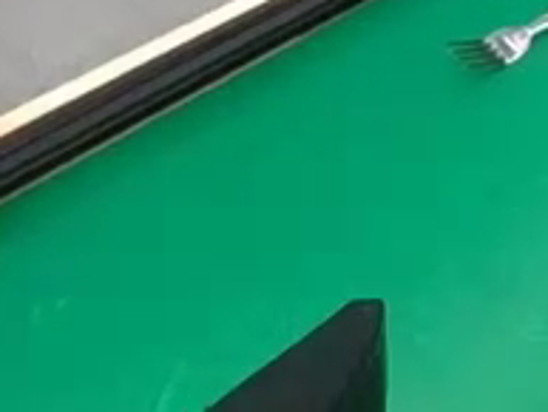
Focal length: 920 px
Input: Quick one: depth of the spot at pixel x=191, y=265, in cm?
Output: 46.7 centimetres
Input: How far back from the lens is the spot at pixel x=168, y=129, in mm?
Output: 512 millimetres
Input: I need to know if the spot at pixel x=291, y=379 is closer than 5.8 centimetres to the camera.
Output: no
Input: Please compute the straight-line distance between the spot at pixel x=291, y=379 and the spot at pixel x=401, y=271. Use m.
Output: 0.391 metres
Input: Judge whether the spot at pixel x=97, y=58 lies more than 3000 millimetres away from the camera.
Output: no
